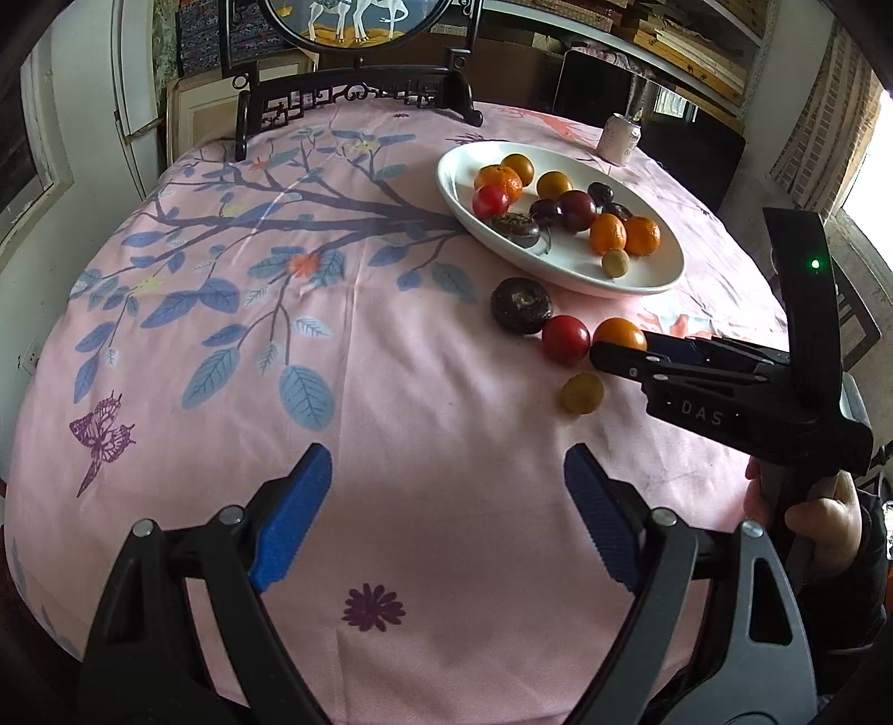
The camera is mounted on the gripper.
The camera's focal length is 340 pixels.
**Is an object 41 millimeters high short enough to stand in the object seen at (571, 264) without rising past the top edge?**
No

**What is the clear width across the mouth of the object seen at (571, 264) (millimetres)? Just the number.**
245

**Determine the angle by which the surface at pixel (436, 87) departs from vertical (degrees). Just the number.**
7

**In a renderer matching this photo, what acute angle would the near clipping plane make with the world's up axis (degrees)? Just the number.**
55

